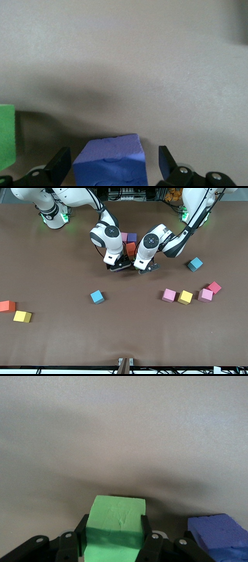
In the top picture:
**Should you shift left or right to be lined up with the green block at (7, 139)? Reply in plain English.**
Relative to my fingers, the green block at (7, 139) is on my left.

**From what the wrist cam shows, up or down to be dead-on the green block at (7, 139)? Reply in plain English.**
To aim directly at the green block at (7, 139), the end effector must shift, in its own camera frame, up.

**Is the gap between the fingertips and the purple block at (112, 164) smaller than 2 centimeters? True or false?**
false

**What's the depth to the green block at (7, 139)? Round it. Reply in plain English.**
From where the picture was taken, the green block at (7, 139) is about 15 centimeters away.

